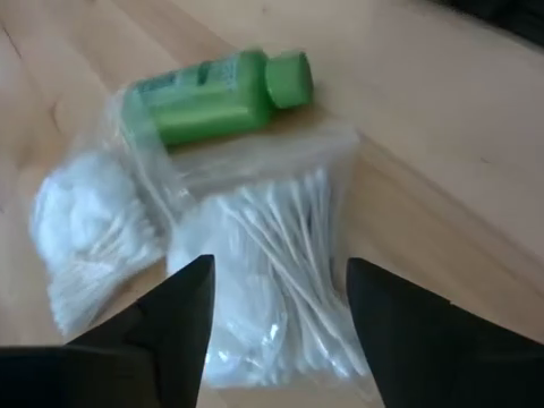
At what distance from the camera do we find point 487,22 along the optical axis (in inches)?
6.24

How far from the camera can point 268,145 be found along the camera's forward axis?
7.05 inches

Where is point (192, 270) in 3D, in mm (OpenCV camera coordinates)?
(-21, 17, 93)

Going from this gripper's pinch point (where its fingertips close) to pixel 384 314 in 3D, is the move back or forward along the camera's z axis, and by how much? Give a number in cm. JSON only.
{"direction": "back", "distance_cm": 2.6}

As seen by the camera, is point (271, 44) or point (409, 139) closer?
point (409, 139)

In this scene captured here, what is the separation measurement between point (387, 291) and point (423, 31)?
13.6 cm

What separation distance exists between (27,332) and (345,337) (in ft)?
0.625

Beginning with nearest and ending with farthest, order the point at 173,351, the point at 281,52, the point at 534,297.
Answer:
the point at 173,351
the point at 534,297
the point at 281,52

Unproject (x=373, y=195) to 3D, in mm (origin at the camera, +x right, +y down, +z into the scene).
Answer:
(42, -3, 156)

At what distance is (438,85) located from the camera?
0.524 ft

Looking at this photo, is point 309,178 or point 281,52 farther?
point 281,52

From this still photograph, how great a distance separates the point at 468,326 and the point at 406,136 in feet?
0.348

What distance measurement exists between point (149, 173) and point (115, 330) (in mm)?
126

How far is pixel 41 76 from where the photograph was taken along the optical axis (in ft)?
0.908

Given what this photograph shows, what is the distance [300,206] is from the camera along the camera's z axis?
149mm

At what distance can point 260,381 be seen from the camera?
13.4cm

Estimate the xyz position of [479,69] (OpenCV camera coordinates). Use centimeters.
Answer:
(8.5, -5.5, 15.5)

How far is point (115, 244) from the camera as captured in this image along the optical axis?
0.170m

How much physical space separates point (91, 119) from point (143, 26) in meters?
0.073

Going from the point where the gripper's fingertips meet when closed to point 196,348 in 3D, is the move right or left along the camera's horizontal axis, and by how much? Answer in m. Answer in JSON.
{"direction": "left", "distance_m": 0.020}

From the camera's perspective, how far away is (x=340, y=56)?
7.13 inches

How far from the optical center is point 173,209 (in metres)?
0.169

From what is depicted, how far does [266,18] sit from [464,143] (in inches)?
4.93

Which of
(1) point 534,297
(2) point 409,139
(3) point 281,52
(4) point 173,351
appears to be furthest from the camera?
(3) point 281,52

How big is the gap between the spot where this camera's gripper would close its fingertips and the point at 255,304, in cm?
3.4

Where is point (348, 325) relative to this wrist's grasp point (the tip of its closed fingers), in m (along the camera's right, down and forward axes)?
(0.023, 0.022, 0.018)

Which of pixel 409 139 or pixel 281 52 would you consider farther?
pixel 281 52
